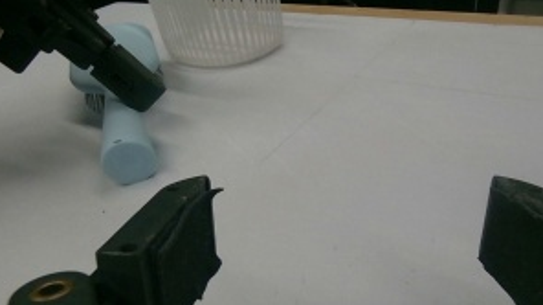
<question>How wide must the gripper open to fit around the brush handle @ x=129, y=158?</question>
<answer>2.6 centimeters</answer>
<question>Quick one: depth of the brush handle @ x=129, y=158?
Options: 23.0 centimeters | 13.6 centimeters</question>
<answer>23.0 centimeters</answer>
